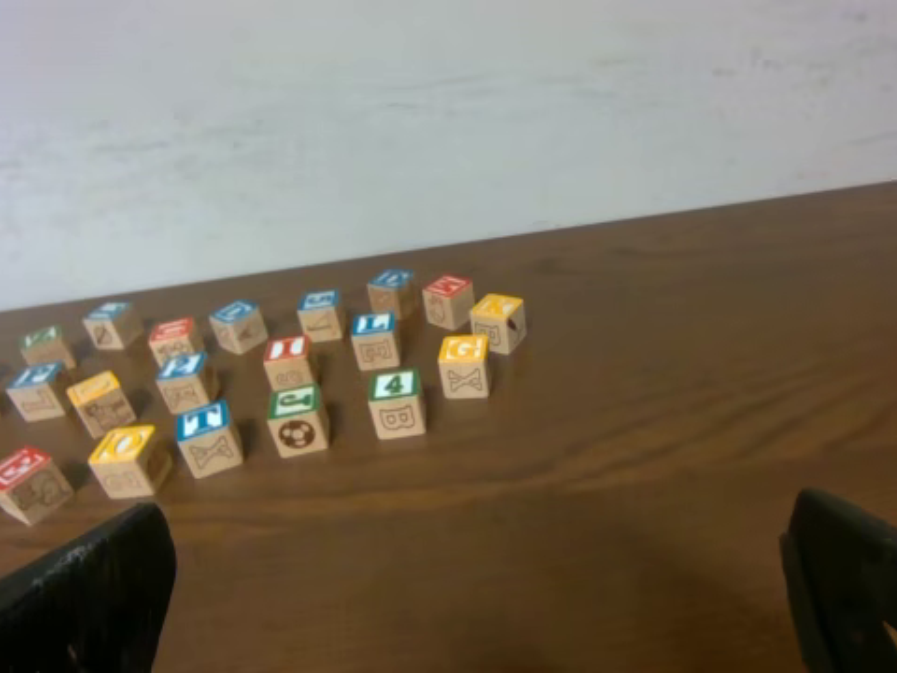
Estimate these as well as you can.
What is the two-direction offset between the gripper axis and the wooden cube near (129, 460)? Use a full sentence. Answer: The sideways and vertical offset from the gripper's axis to the wooden cube near (129, 460) is 19.2cm left and 13.6cm down.
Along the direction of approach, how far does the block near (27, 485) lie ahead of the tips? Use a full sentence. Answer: To be level with the block near (27, 485), the gripper must still advance 20.0cm.
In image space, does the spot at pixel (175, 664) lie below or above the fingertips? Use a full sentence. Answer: The spot at pixel (175, 664) appears below the fingertips in the camera image.
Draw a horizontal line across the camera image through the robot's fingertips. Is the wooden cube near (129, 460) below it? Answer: No.
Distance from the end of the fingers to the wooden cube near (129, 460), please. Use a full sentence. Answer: The straight-line distance between the gripper tips and the wooden cube near (129, 460) is 31.4cm.
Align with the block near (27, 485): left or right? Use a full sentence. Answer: With the gripper as reference, the block near (27, 485) sits to the left.
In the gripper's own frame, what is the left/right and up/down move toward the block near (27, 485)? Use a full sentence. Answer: Aligning the claw with the block near (27, 485) in the end effector's frame takes 25.1cm left and 14.8cm down.
